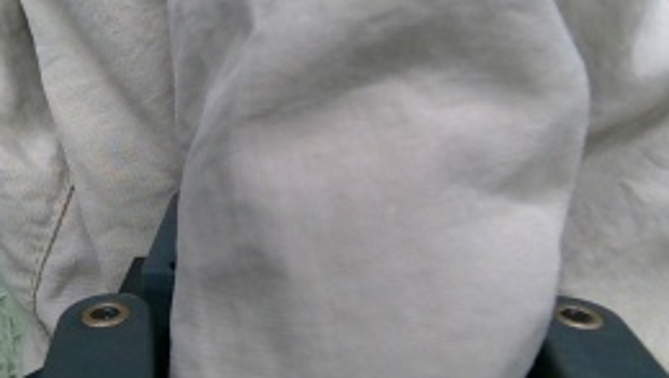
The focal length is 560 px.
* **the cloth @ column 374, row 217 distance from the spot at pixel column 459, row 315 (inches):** 0.6
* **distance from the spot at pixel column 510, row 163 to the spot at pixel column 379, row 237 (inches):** 0.7
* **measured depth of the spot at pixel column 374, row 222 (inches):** 2.5
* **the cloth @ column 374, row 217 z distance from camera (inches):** 2.5
